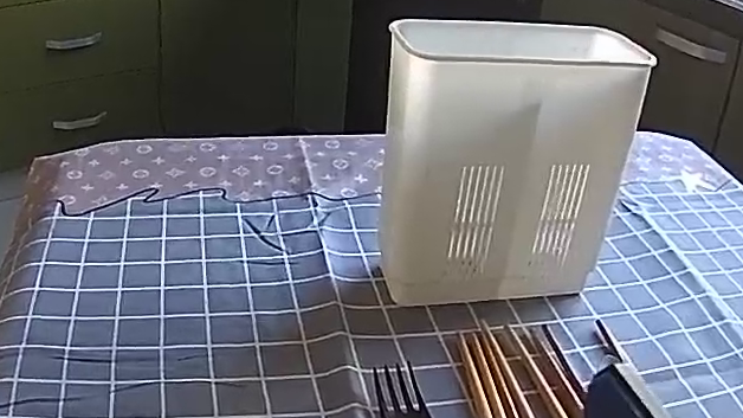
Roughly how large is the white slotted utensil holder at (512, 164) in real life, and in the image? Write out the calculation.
Actual span ≈ 16.5 cm
Edges: (508, 298), (524, 23)
Apparent span = √((524 − 508)² + (298 − 23)²) = 275 px
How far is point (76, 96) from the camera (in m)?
1.851
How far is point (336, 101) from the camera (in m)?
1.955
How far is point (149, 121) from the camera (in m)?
1.987
